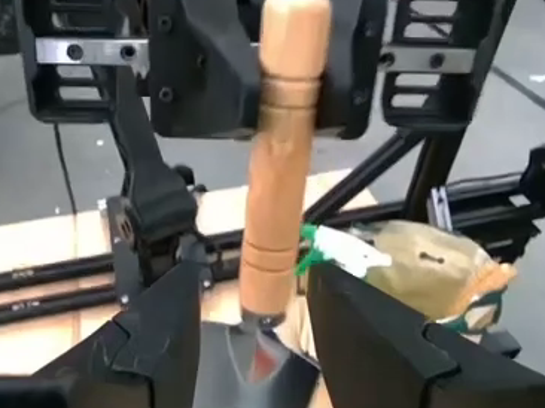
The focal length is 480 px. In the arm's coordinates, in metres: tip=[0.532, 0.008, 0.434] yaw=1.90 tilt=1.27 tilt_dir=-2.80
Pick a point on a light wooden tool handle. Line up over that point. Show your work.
Light wooden tool handle: at (297, 11)
Going straight down, the gripper lands at: (256, 342)
Gap right in the picture ≈ 0.011 m
Gap up in the picture ≈ 0.038 m
Picture right, in the arm's axes = (cos(yaw), sin(yaw)) = (cos(1.90), sin(1.90)) = (-0.323, 0.946)
Picture up, in the arm's axes = (-sin(yaw), cos(yaw)) = (-0.946, -0.323)
Move = gap right × picture right + gap up × picture up = 0.011 × (-0.323, 0.946) + 0.038 × (-0.946, -0.323) = (-0.040, -0.002) m
New position = tip + move = (0.532, 0.008) + (-0.040, -0.002) = (0.492, 0.006) m
Length of the move = √((-0.040)² + (-0.002)²) = 0.040 m
Lined up already (within 0.02 m)? 0.040 ≥ 0.02, so no
